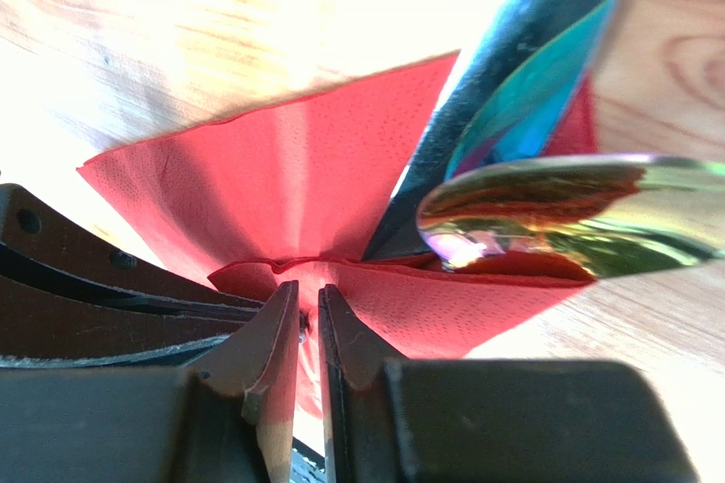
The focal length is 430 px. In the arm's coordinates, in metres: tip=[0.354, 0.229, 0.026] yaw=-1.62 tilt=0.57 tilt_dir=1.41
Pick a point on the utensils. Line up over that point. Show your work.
Utensils: at (570, 217)
Going straight down, the gripper lands at: (319, 274)
Error right in the image: about 0.060 m
Error up in the image: about 0.062 m
Image right, in the arm's axes = (cos(yaw), sin(yaw)) = (cos(-1.62), sin(-1.62)) = (-0.049, -0.999)
Image up, in the arm's axes = (-sin(yaw), cos(yaw)) = (0.999, -0.049)
Move = error right * image right + error up * image up = 0.060 * (-0.049, -0.999) + 0.062 * (0.999, -0.049) = (0.059, -0.063) m
New position = tip + move = (0.354, 0.229) + (0.059, -0.063) = (0.413, 0.166) m
Length of the move = sqrt(0.059^2 + (-0.063)^2) = 0.086 m
Lined up before the move (within 0.02 m)? 0.086 >= 0.02, so no
